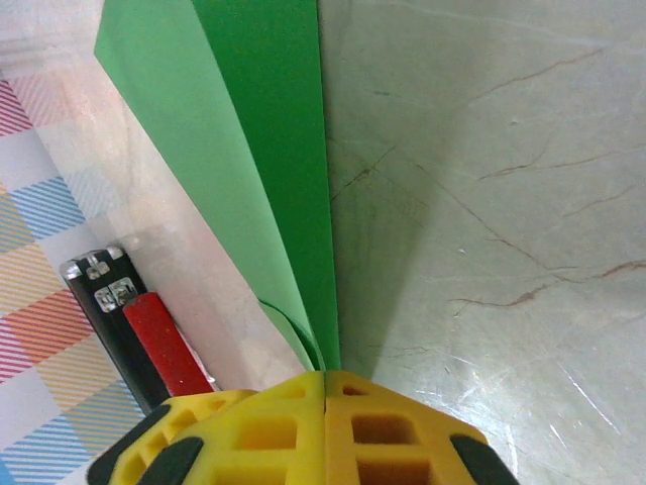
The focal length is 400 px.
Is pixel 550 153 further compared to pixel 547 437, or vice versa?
pixel 547 437

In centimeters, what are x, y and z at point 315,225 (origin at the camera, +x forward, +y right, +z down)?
(12.1, -0.1, -0.5)

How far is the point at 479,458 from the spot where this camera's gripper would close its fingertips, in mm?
43

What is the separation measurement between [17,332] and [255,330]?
1.794 ft

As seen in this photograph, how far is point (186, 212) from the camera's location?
0.25m

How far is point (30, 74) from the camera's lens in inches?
17.07

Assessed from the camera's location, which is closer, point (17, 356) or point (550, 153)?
point (550, 153)

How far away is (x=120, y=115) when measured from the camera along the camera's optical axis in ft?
0.86

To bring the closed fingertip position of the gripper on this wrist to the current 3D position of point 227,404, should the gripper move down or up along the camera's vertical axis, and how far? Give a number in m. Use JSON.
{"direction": "down", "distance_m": 0.031}

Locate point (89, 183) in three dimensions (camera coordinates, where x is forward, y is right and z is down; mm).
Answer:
(457, -266, -70)

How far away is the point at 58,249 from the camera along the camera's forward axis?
637 mm

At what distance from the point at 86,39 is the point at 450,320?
272 mm

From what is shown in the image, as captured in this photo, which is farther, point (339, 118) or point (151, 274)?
point (151, 274)

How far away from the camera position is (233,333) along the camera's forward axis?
11.43 inches

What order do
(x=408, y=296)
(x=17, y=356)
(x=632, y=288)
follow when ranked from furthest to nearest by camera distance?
(x=17, y=356), (x=408, y=296), (x=632, y=288)

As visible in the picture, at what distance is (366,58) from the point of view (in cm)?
9.9

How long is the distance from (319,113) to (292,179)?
0.066 feet

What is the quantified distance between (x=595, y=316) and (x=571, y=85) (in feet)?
0.16

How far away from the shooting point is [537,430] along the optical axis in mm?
111

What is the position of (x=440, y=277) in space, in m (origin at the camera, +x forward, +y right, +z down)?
(0.113, 0.035, 0.010)

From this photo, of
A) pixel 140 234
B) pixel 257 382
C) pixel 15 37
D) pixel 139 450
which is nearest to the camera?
pixel 139 450

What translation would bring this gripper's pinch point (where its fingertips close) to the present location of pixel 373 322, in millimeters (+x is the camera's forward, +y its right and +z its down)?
(55, 19, -6)

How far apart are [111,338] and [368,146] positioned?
440 mm

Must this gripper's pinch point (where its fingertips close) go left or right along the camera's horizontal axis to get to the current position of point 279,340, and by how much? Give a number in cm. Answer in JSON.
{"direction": "left", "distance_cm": 2.4}

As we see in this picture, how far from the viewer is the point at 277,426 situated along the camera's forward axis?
7.2 centimetres

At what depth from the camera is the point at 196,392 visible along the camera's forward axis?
0.42 m

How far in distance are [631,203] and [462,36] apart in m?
0.04
